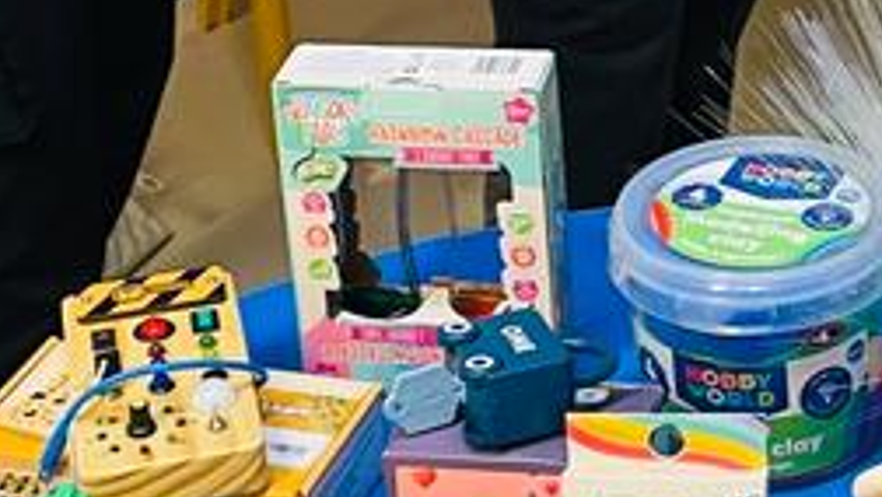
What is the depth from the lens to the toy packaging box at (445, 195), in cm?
149.1
